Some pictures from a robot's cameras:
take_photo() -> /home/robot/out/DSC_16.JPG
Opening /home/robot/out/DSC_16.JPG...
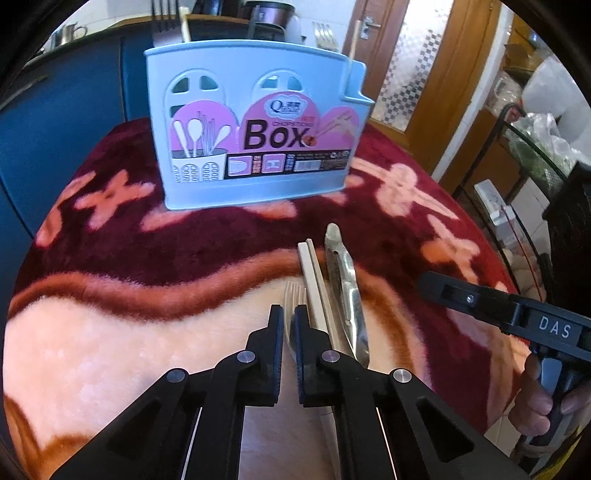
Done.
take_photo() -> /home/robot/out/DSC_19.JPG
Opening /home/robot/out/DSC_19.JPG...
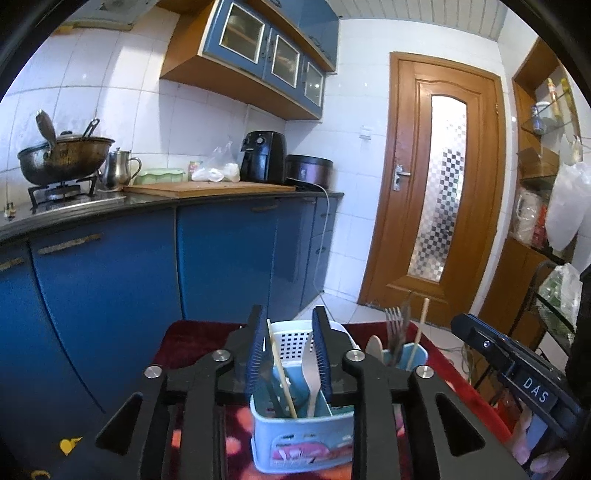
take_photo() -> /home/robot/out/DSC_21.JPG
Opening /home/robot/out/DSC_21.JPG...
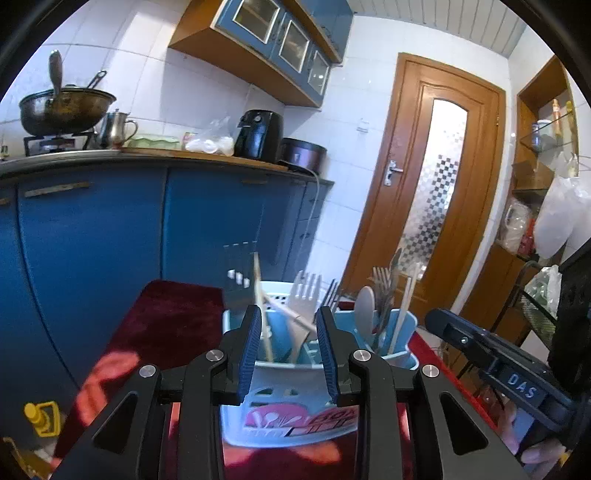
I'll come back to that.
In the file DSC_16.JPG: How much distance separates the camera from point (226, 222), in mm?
177 mm
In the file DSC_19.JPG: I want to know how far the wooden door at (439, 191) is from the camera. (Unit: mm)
1220 mm
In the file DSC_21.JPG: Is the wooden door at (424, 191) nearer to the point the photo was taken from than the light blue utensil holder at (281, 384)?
no
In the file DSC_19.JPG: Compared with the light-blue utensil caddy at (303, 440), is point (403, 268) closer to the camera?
no
